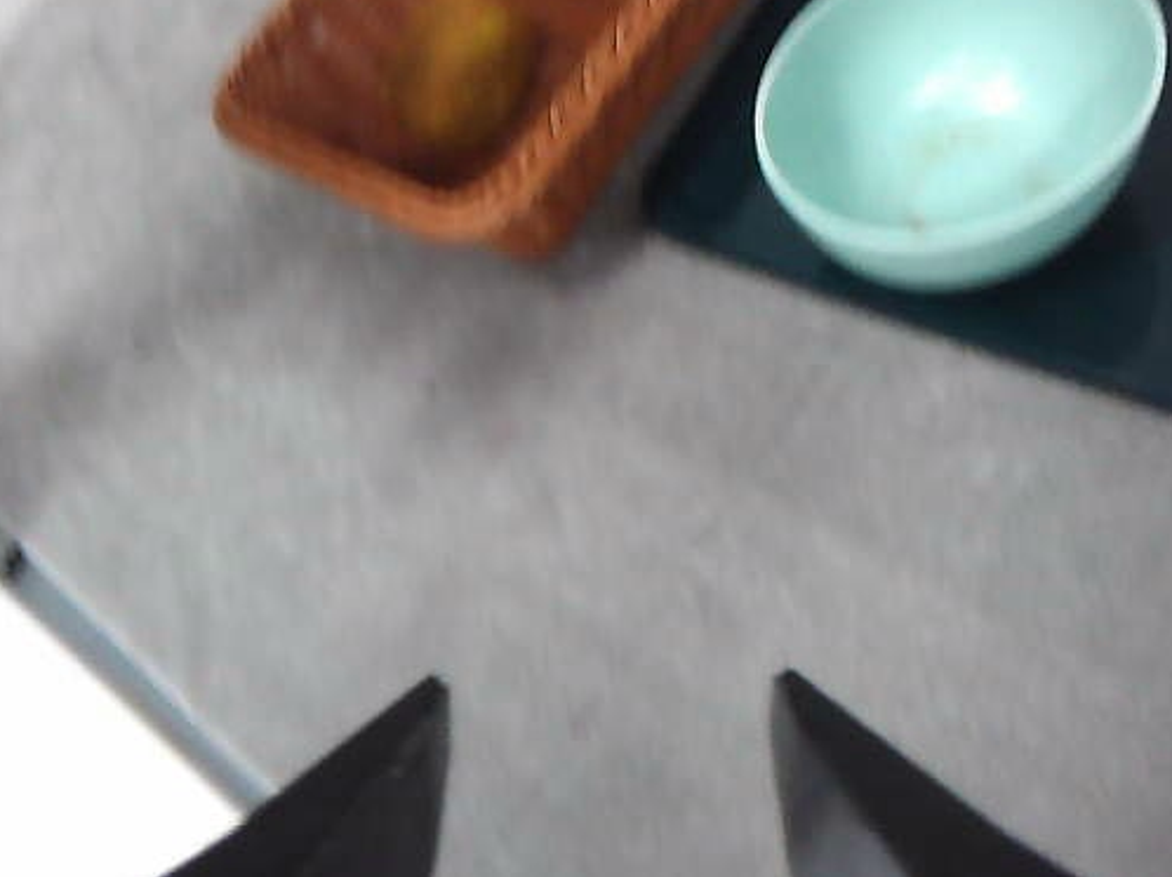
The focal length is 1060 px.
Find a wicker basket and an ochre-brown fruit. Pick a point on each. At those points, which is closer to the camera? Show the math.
Wicker basket: at (542, 151), depth ~ 37.7 cm
Ochre-brown fruit: at (457, 57), depth ~ 43.4 cm
Comparison: 37.7 < 43.4
Answer: wicker basket
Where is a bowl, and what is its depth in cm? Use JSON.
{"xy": [959, 102], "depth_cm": 38.5}
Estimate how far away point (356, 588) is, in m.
0.401
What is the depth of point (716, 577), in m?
0.348
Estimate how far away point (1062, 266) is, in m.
0.349
